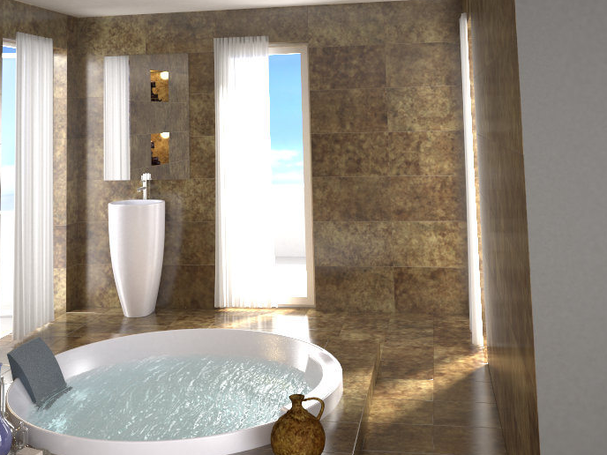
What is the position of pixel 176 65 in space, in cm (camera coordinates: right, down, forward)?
(-110, -136, 641)

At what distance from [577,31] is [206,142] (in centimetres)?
451

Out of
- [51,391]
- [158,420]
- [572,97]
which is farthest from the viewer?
[51,391]

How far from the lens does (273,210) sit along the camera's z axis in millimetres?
9100

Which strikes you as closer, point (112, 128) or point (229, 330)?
point (229, 330)

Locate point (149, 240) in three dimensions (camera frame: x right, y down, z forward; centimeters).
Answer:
(-123, 9, 628)

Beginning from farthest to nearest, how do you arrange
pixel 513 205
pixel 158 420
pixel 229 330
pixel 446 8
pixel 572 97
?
pixel 446 8 → pixel 229 330 → pixel 158 420 → pixel 513 205 → pixel 572 97

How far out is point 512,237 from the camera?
292 cm

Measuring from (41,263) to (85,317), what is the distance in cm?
65

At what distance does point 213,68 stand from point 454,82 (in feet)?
6.63

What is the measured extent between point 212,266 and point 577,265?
451cm

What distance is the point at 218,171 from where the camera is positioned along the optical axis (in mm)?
6452

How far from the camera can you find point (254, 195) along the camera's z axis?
6.42 metres

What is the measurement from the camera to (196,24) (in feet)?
20.8

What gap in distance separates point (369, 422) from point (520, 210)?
2002mm

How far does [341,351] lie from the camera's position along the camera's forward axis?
5.01 m

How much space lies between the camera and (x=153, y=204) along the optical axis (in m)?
6.26

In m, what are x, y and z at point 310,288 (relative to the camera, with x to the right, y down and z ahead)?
(0.06, 0.48, 6.60)

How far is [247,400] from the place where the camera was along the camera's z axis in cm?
436

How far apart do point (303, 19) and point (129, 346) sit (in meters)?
2.88

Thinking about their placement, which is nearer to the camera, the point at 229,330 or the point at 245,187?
the point at 229,330

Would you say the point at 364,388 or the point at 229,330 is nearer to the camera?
the point at 364,388

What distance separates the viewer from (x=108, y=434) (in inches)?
155
